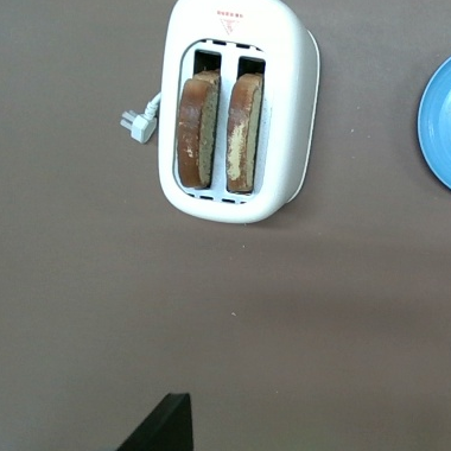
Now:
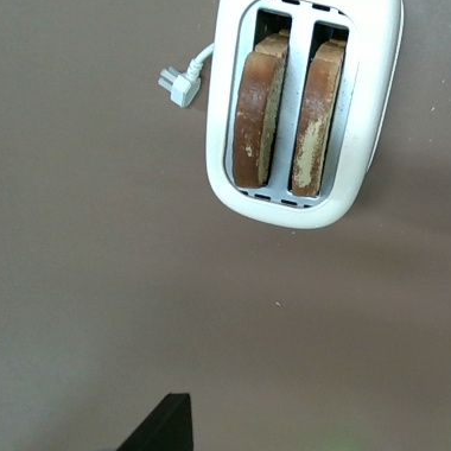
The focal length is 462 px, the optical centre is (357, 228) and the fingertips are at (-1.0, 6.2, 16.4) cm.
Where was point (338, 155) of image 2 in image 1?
[264, 158]
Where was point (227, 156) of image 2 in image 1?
[174, 163]
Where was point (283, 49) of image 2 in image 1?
[215, 77]
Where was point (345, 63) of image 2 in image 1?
[265, 87]
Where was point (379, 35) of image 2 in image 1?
[289, 64]
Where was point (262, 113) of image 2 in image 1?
[199, 122]
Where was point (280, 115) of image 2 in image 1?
[217, 130]
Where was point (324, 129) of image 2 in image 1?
[247, 132]
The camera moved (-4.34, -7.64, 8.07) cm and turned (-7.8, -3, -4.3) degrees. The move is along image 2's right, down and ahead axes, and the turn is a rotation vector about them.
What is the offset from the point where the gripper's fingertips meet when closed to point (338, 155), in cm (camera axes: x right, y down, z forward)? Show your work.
In image 1: (264, 158)
Lens distortion: small
With the camera's turn undone = (264, 158) rotated by (7.8, 3, 4.3) degrees = (294, 87)
Disparity in y = 87 - 155 = -68 px
Pixels from centre = 87 - 228 = -141 px
Depth = (focal length * move down - pixels from centre * move ahead) / disparity = (462 * (-7.64) - (-141) * 8.07) / (-68) = (-3529.68 - (-1137.87)) / (-68) = -2391.81 / (-68) = 35.2 cm
Right of the camera = (x - centre x) * depth / focal length = (338 - 357) * 35.2 / 462 = -1.4 cm
Down from the camera = (y - centre y) * depth / focal length = (155 - 228) * 35.2 / 462 = -5.6 cm
From the fingertips = (right, down, depth) - fingertips = (-1.4, -5.6, 35.2) - (-1.0, 6.2, 16.4) = (-0.4, -11.8, 18.8) cm
If I closed now, would that point be between the fingertips? no
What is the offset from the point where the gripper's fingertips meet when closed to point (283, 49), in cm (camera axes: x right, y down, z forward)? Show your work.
In image 1: (215, 77)
Lens distortion: small
With the camera's turn undone = (215, 77) rotated by (7.8, 3, 4.3) degrees = (248, -4)
Disparity in y = -4 - 49 = -53 px
Pixels from centre = -4 - 228 = -232 px
Depth = (focal length * move down - pixels from centre * move ahead) / disparity = (462 * (-7.64) - (-232) * 8.07) / (-53) = (-3529.68 - (-1872.24)) / (-53) = -1657.44 / (-53) = 31.3 cm
Right of the camera = (x - centre x) * depth / focal length = (283 - 357) * 31.3 / 462 = -5.0 cm
Down from the camera = (y - centre y) * depth / focal length = (49 - 228) * 31.3 / 462 = -12.1 cm
From the fingertips = (right, down, depth) - fingertips = (-5.0, -12.1, 31.3) - (-1.0, 6.2, 16.4) = (-4.0, -18.3, 14.9) cm
If I closed now, would that point be between the fingertips? no
